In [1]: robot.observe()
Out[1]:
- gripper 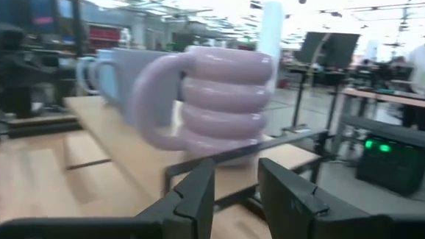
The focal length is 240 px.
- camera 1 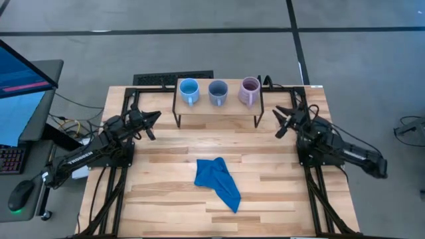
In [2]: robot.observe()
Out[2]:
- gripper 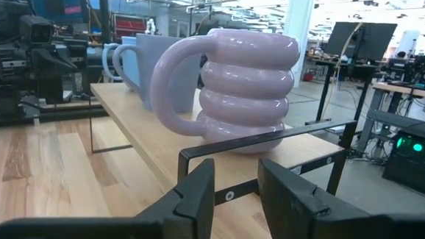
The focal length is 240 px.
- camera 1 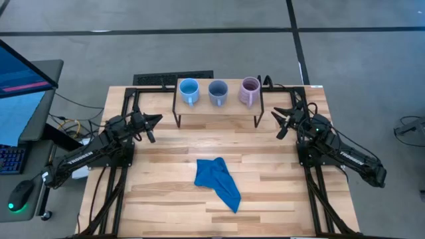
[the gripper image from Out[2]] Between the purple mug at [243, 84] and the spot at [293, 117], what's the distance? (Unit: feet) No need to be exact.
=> roughly 11 ft
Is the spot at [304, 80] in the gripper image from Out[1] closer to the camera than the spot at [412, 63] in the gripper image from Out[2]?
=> no
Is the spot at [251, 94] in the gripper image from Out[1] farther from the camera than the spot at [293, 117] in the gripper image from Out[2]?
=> no
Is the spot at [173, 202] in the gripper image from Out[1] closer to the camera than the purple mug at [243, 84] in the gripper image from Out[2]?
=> yes
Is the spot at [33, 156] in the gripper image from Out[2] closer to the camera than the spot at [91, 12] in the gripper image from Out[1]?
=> yes
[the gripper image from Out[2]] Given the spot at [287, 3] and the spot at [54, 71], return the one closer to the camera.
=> the spot at [54, 71]
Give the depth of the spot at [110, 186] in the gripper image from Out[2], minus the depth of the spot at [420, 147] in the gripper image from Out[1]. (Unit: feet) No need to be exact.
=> -6 ft
